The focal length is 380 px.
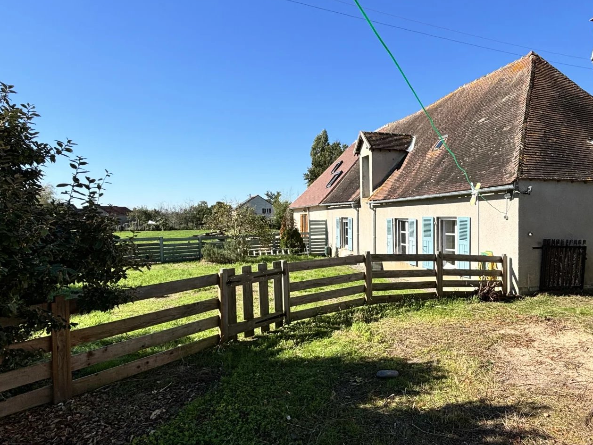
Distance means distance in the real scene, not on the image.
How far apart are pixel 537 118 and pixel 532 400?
9.42 meters

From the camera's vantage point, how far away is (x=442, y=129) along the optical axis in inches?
586

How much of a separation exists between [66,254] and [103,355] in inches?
49.8

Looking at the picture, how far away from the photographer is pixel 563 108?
10959 mm

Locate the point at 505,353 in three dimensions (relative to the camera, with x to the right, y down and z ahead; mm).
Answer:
(3087, 1929, 5221)

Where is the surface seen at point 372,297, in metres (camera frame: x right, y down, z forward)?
(1.75, 1.69, 8.35)

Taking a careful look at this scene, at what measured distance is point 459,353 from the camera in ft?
17.4

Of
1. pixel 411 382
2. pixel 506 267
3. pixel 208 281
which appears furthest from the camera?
pixel 506 267

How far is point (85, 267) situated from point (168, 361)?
71.7 inches

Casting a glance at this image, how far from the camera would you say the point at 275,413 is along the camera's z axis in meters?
3.92

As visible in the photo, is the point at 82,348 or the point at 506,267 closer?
the point at 82,348

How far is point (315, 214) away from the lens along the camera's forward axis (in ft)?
76.1

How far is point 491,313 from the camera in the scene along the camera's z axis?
7.45m

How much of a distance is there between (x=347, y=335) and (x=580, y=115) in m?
10.5

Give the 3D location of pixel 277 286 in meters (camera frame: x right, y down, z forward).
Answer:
(-0.29, 1.17, 7.02)

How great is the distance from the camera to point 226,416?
3.93 m

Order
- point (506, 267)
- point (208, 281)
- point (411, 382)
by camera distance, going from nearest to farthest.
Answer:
point (411, 382) → point (208, 281) → point (506, 267)

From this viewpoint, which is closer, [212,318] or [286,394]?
[286,394]

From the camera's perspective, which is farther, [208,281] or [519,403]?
[208,281]

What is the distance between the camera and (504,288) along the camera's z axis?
897 centimetres

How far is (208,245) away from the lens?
76.5 feet

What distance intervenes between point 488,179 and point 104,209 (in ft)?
28.4

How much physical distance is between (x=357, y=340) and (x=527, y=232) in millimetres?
5579
